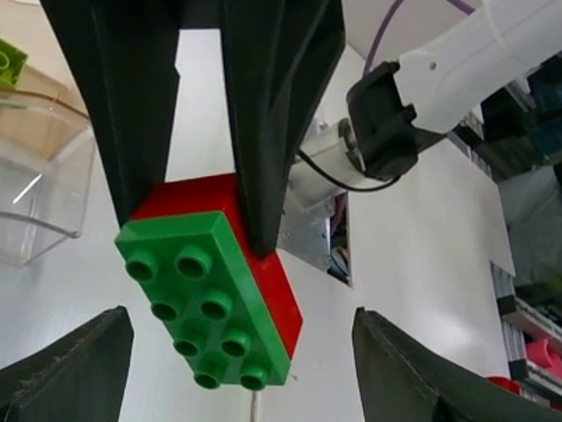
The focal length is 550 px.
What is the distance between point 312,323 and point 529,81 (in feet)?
3.91

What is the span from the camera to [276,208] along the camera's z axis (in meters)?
0.16

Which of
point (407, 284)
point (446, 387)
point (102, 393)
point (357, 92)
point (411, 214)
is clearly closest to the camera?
point (446, 387)

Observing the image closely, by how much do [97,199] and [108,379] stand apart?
295 mm

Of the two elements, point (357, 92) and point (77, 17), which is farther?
point (357, 92)

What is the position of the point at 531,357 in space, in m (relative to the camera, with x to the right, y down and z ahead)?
(0.403, 0.235, 0.873)

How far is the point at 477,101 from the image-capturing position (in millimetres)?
450

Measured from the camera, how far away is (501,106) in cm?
155.6

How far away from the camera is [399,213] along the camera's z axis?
74.1cm

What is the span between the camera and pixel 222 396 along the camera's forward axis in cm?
41.1

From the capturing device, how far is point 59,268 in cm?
35.8

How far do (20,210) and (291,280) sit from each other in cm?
25.5

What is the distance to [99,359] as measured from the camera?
0.400 ft

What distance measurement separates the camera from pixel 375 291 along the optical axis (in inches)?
24.52

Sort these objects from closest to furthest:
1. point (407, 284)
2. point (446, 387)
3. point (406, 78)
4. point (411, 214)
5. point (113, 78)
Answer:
1. point (446, 387)
2. point (113, 78)
3. point (406, 78)
4. point (407, 284)
5. point (411, 214)

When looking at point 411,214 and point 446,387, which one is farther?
point 411,214

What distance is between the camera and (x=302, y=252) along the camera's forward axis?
552mm

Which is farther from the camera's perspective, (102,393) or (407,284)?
(407,284)

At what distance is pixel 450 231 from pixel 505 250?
20.8 cm

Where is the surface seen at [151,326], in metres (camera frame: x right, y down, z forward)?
(-0.094, 0.084, 0.392)

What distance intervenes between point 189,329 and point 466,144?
99.5 centimetres

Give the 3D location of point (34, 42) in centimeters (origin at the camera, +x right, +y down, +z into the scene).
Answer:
(-18.7, -12.7, 41.7)

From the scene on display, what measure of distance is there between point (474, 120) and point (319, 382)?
81.2 centimetres
